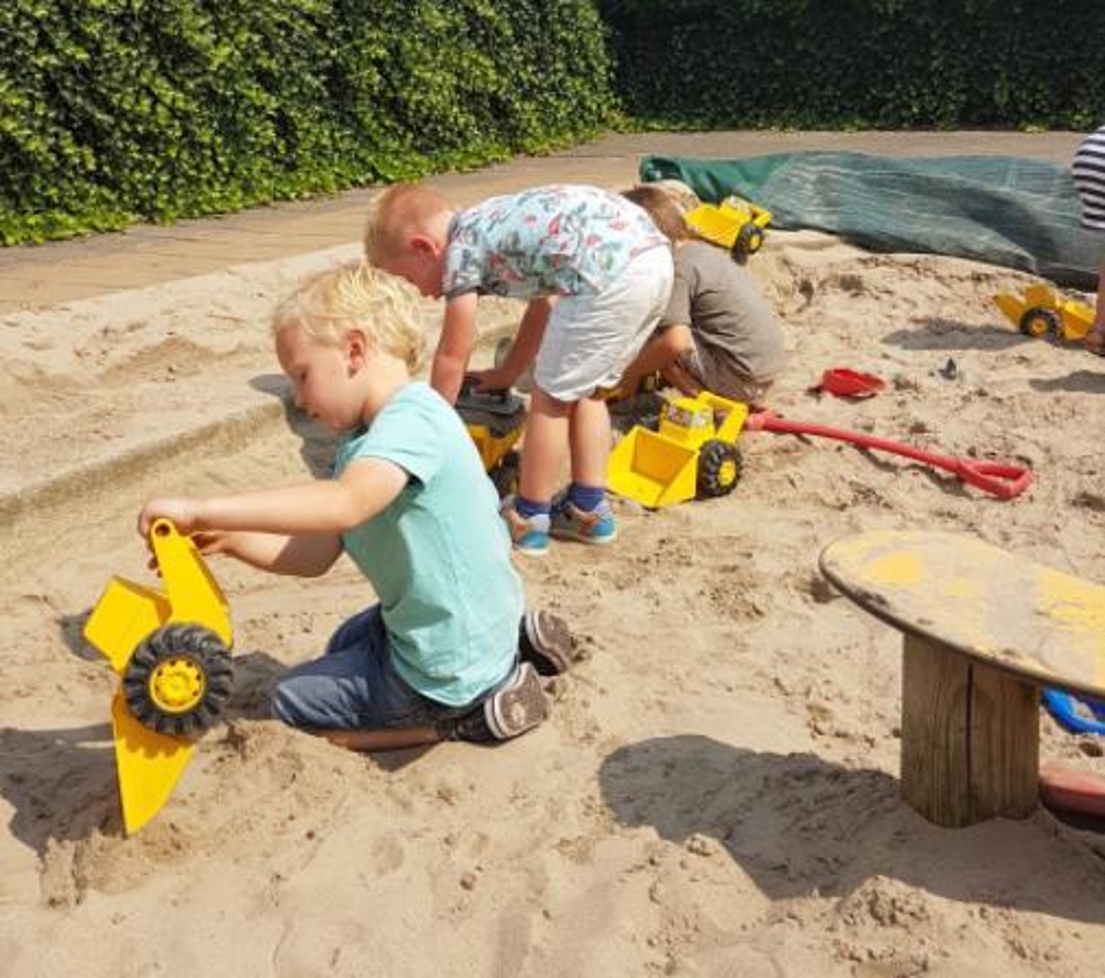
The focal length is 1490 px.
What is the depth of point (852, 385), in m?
5.070
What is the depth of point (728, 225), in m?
6.094
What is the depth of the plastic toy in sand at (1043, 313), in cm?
559.0
